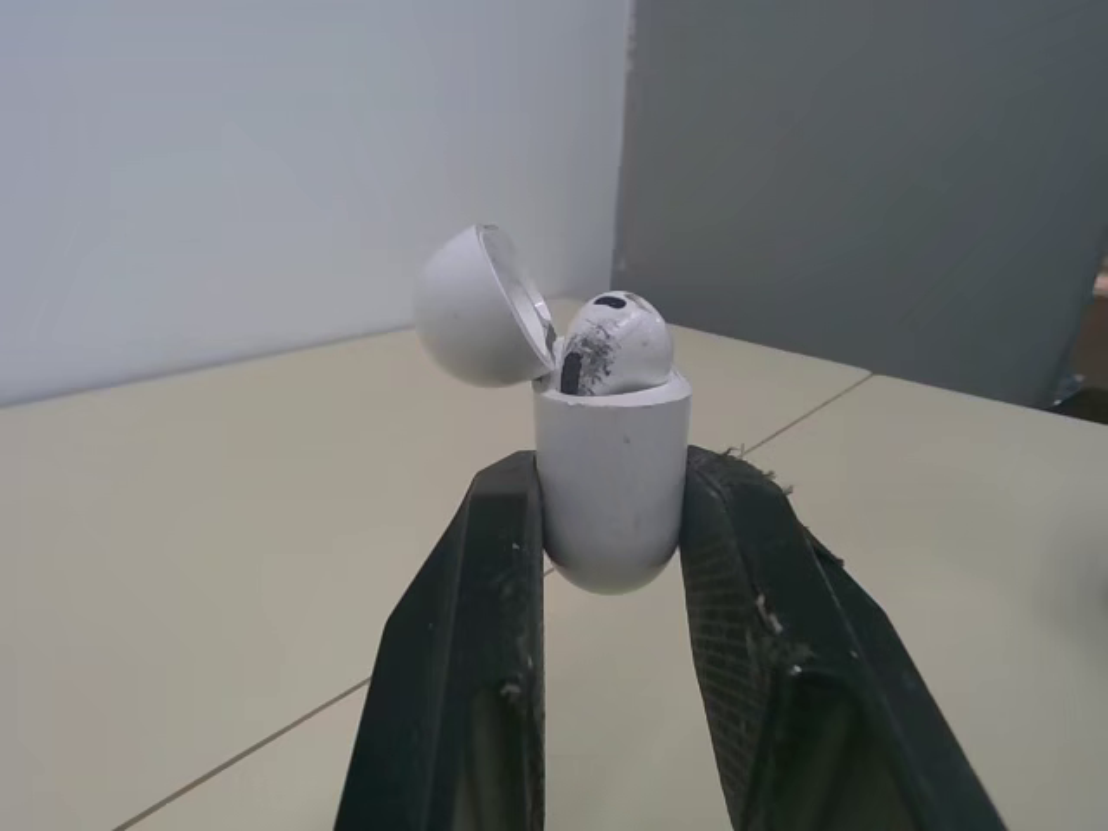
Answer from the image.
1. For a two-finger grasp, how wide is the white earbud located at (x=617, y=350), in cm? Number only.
1.3
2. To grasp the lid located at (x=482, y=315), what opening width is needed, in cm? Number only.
1.6
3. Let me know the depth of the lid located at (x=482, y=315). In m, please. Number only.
0.078
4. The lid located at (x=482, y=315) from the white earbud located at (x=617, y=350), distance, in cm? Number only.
1.6
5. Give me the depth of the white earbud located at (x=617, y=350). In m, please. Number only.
0.080
